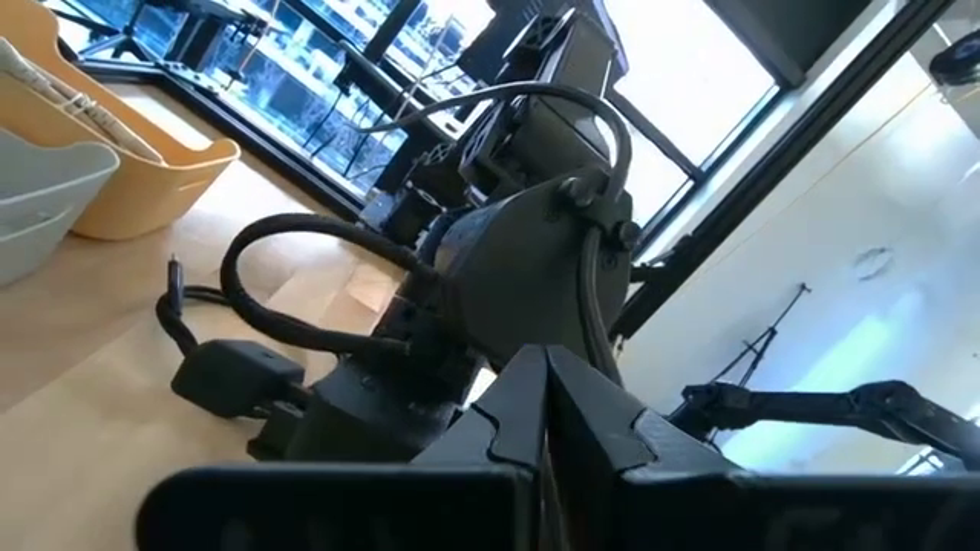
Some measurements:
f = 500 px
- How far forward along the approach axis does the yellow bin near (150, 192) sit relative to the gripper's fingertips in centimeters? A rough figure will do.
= 24
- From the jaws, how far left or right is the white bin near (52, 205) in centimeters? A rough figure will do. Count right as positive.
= -24
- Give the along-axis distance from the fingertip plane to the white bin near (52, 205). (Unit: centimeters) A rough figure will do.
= 15
